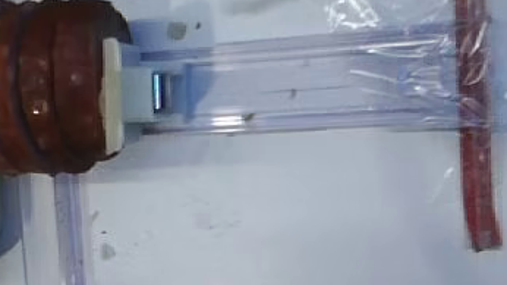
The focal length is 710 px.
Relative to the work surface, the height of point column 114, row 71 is 5.4 centimetres.
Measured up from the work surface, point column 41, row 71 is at 5.9 centimetres.
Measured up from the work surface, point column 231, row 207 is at 0.0 centimetres.
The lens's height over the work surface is 28.0 centimetres.
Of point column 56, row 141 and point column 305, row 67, point column 305, row 67 is lower.
